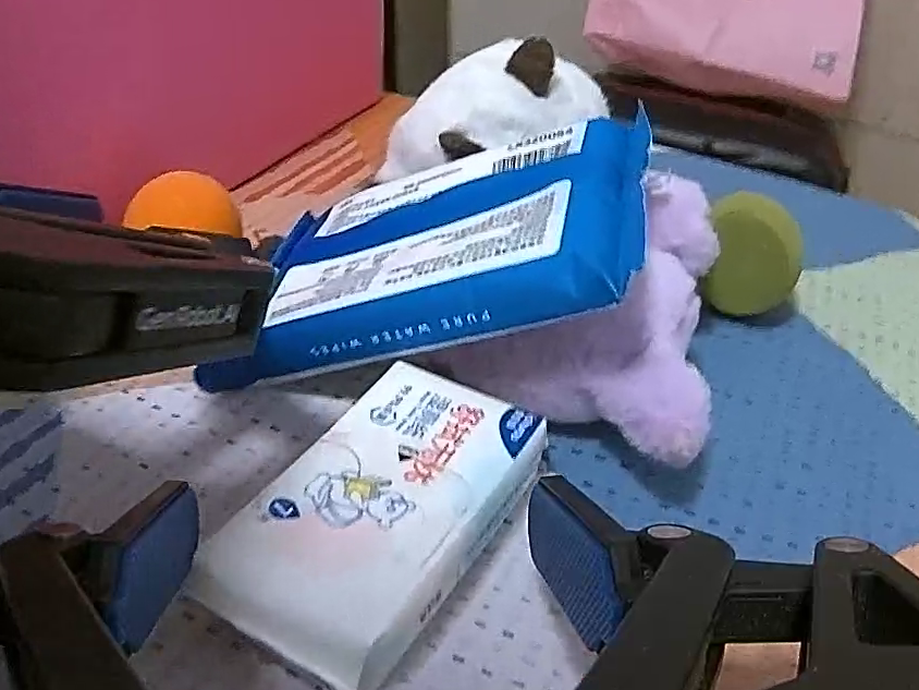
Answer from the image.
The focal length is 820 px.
narrower than 8 cm, the white tissue pack near x=405, y=484? Yes
need distance the green ball near x=756, y=255 to the white tissue pack near x=405, y=484
In centimetres, please. 14.5
distance from camera to the white tissue pack near x=405, y=484? In centimetres, please. 17.1
Which lies at the greater depth: the purple plush near x=623, y=362 or the green ball near x=756, y=255? green ball
